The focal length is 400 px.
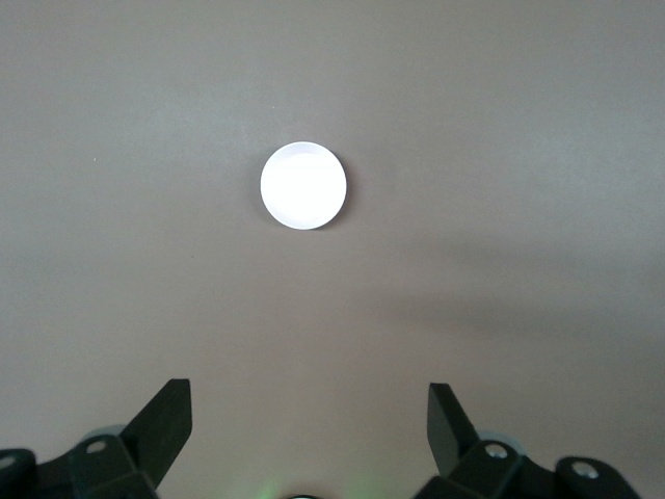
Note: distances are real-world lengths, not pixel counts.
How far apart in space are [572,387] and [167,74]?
30.59 inches

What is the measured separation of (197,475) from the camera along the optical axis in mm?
695

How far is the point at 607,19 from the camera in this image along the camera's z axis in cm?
53.8

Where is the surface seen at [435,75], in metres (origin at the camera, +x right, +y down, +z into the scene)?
(0.141, -0.251, 0.564)

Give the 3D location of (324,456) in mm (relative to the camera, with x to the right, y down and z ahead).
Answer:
(-19, 341, 673)

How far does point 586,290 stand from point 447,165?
283mm

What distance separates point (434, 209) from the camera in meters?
0.595

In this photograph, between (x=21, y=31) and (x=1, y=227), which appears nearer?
(x=21, y=31)

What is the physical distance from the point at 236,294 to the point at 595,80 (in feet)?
1.984

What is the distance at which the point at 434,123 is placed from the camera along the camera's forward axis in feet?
1.885

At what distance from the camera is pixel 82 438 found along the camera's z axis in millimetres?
695

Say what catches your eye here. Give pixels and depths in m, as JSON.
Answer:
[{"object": "white bowl", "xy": [302, 186], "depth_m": 0.597}]

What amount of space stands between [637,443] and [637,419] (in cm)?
4.1

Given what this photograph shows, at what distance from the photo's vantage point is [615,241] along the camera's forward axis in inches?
23.06

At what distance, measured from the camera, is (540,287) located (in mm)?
604

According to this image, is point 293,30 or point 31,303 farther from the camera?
point 31,303

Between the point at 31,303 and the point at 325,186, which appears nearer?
the point at 325,186

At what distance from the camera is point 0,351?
67.5 cm
